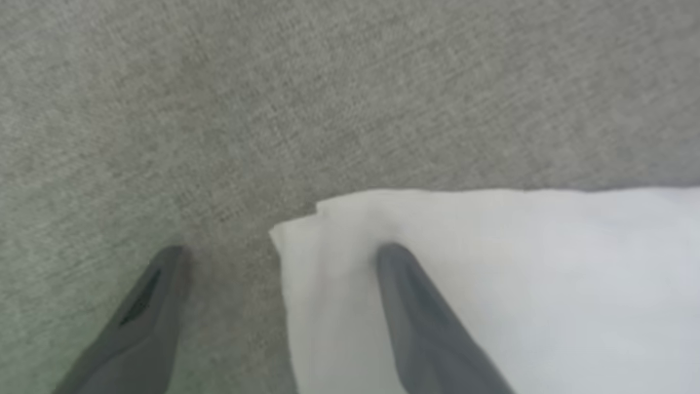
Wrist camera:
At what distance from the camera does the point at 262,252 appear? 4 in
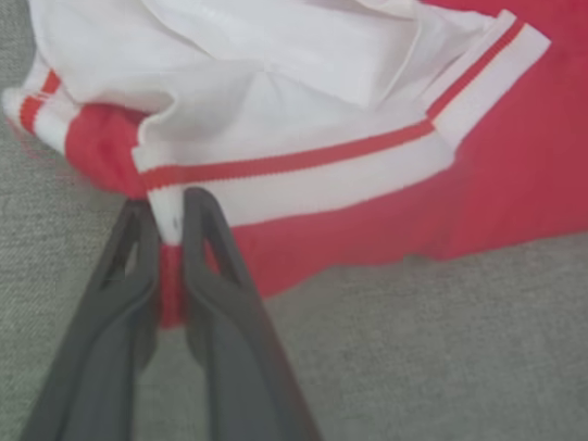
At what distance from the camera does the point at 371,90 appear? 6 in
